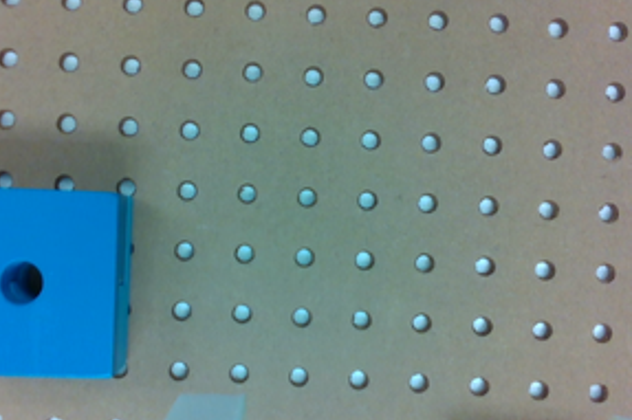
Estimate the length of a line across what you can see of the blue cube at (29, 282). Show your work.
Physical size ~ 6.9 cm
Opposite edges: (26, 374), (33, 189)
Apparent size = sqrt((33 - 26)**2 + (374 - 189)**2) = 185 px
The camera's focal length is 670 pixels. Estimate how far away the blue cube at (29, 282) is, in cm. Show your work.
Distance = focal length * physical size / apparent size = 670 * 6.9 / 185 = 25.0 cm
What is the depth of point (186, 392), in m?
0.285
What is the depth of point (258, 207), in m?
0.284
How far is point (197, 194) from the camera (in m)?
0.284
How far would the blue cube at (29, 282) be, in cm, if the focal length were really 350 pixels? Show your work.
Distance = focal length * physical size / apparent size = 350 * 6.9 / 185 = 13.1 cm
